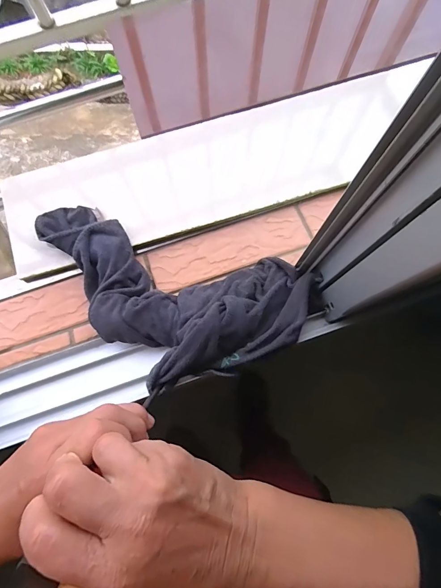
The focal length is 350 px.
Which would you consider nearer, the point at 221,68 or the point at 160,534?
the point at 160,534

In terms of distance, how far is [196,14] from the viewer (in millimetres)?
567

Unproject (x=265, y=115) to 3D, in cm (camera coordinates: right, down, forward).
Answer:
(10.4, -40.7, 80.7)

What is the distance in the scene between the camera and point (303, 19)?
0.656m

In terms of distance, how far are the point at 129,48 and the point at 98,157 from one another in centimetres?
30.6

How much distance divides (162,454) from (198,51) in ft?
2.249

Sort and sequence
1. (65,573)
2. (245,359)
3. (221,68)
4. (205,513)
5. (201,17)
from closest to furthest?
(65,573) → (205,513) → (245,359) → (201,17) → (221,68)

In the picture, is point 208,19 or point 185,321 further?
point 208,19

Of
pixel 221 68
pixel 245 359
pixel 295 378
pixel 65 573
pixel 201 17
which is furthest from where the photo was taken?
pixel 295 378

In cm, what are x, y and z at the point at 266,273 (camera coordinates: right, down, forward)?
(5.2, -2.3, 39.8)

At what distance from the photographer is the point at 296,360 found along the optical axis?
56.61 inches

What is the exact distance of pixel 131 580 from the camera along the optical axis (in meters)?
0.166

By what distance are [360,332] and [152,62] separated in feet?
3.767

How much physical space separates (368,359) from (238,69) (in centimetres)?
110.4

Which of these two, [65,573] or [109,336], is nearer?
[65,573]

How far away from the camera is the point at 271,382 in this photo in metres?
1.457

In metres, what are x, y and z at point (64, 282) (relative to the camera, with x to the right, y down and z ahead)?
(-0.190, -0.014, 0.430)

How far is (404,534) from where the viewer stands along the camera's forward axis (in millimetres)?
194

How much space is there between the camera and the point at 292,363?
4.737ft

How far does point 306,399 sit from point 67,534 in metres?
1.358

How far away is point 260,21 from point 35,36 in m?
0.376

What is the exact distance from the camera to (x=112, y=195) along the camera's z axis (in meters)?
0.918

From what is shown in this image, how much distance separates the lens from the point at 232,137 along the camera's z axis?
850 millimetres
